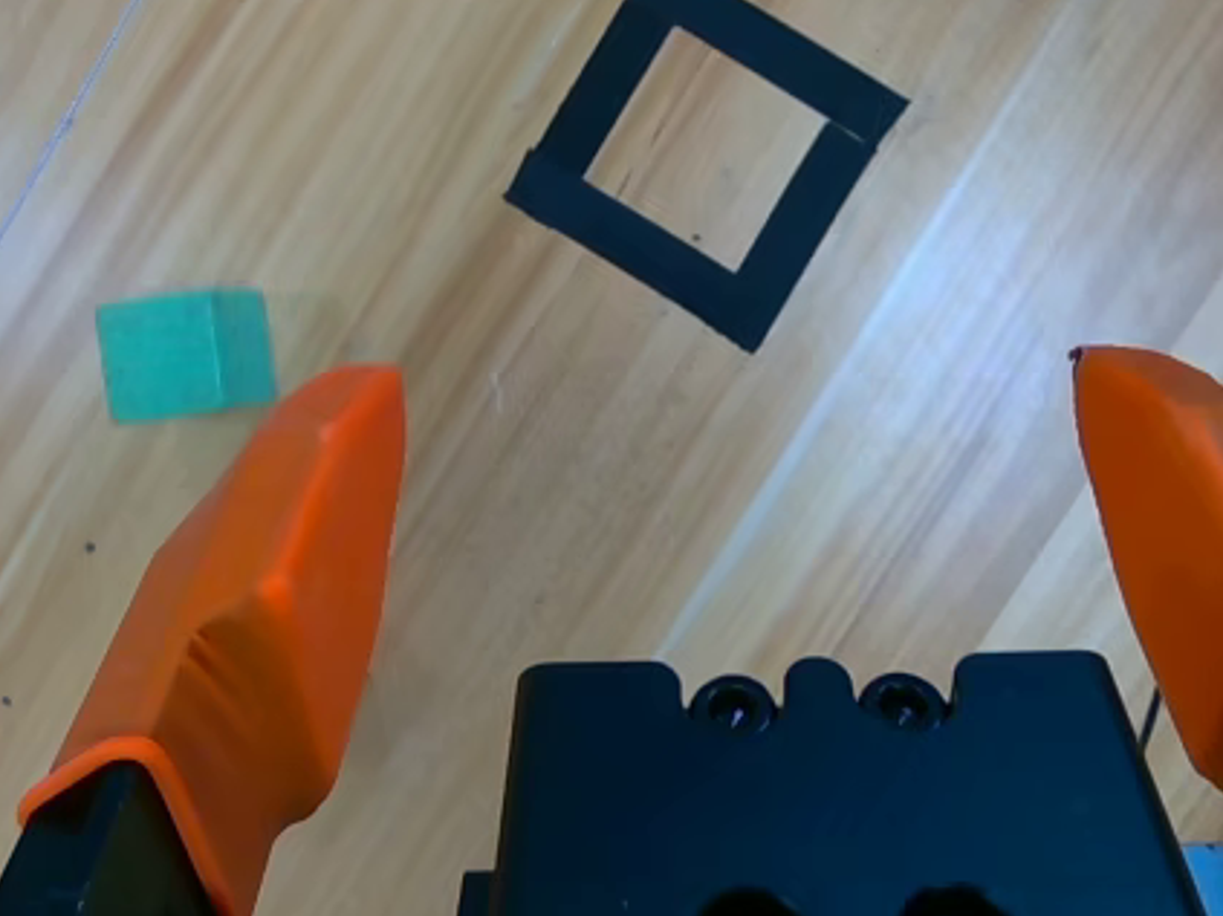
Determine the physical width of the green cube @ (183, 353). Give it in centimetres.
Just about 5.5 centimetres.
What's the camera depth reading for the green cube @ (183, 353) (centimetres)?
Looks like 36.7 centimetres.
